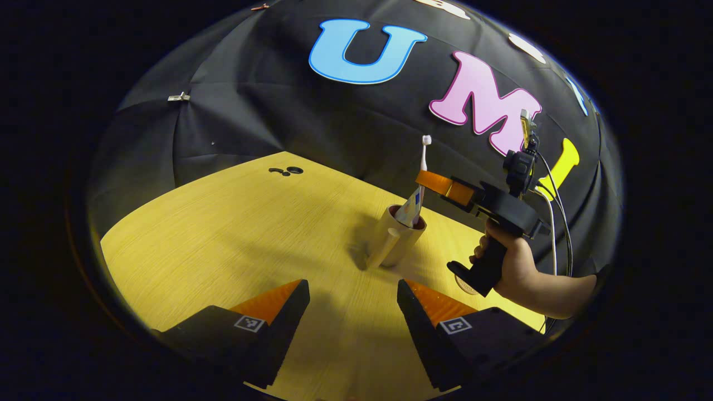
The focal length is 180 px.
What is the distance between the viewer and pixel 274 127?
0.535 m

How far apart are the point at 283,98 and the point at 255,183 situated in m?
0.350

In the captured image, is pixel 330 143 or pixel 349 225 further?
pixel 330 143

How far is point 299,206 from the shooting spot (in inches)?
14.34

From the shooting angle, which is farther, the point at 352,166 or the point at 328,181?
the point at 352,166

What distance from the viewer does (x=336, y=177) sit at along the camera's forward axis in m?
0.557

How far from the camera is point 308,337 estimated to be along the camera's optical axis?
0.146m

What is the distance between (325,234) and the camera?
31.9cm

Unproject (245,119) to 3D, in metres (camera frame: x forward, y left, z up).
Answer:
(0.478, 0.399, 0.357)

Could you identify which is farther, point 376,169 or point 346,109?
point 376,169

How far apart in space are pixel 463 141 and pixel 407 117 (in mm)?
178

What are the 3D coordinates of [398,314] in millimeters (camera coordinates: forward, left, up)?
(209, -61, -178)

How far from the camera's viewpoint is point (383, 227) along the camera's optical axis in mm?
273

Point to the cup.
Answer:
[396,240]

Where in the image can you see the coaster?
(464, 286)

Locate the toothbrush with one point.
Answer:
(424,153)

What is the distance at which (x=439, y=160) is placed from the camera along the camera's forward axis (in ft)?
1.565

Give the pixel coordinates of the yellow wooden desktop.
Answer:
(223,234)

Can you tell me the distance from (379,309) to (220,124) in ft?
2.481

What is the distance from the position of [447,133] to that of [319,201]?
407 millimetres

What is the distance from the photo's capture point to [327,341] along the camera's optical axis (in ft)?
0.488

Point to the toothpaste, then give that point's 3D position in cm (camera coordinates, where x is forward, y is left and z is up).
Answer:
(411, 208), at (24.6, -7.9, -0.2)
